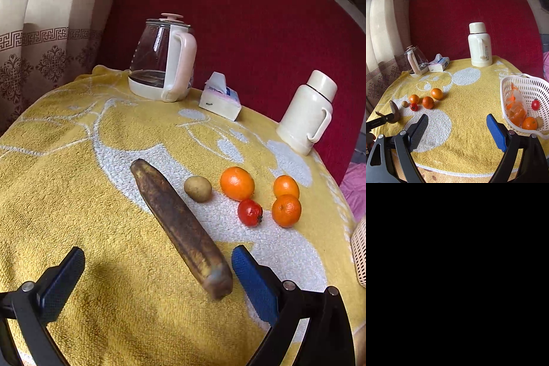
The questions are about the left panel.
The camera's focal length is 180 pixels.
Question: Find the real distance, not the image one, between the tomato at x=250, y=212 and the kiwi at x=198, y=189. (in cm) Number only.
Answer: 5.9

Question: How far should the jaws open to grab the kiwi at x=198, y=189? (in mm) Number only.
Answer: 28

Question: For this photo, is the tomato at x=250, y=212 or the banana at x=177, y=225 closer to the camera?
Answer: banana

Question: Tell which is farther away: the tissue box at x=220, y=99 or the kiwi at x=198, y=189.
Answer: tissue box

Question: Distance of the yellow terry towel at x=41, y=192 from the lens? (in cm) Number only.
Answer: 14.9

